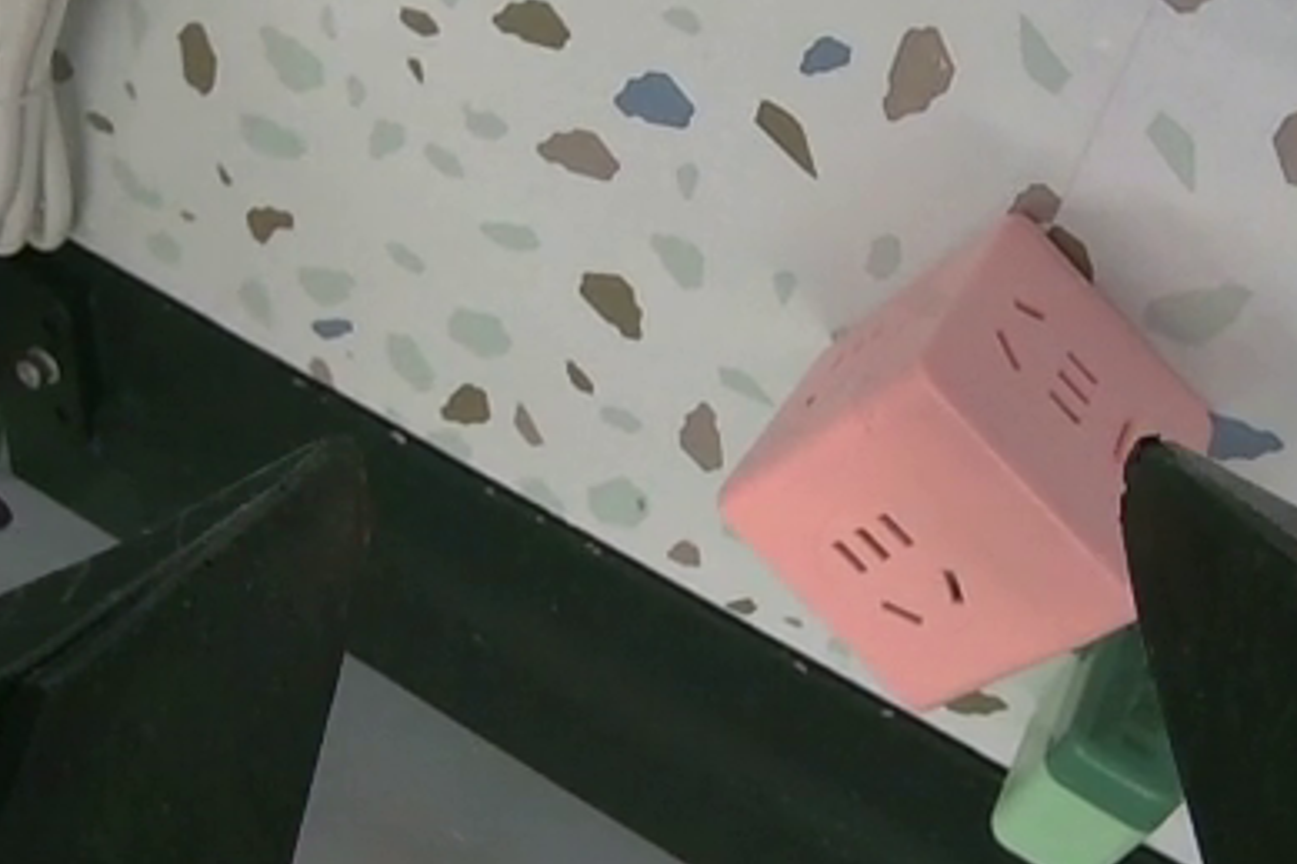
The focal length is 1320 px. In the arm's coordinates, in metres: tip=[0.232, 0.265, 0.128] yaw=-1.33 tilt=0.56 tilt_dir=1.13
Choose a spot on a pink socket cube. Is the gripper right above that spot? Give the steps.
Pink socket cube: at (938, 475)
Spot straight below the gripper: (1033, 110)
Offset right in the image ≈ 0.004 m
Offset up in the image ≈ -0.043 m
Image right, in the arm's axes = (cos(yaw), sin(yaw)) = (cos(-1.33), sin(-1.33)) = (0.238, -0.971)
Image up, in the arm's axes = (-sin(yaw), cos(yaw)) = (0.971, 0.238)
Move = offset right × image right + offset up × image up = 0.004 × (0.238, -0.971) + (-0.043) × (0.971, 0.238) = (-0.041, -0.014) m
New position = tip + move = (0.232, 0.265) + (-0.041, -0.014) = (0.191, 0.251) m
Distance to move = √((-0.041)² + (-0.014)²) = 0.043 m
Lined up (within 0.02 m)? 0.043 ≥ 0.02, so no
